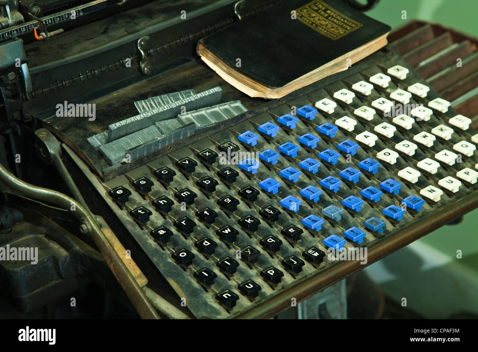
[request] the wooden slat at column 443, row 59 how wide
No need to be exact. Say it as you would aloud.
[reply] three centimetres
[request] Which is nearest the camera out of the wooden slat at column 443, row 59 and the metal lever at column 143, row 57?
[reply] the metal lever
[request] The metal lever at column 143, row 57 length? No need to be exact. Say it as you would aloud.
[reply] six centimetres
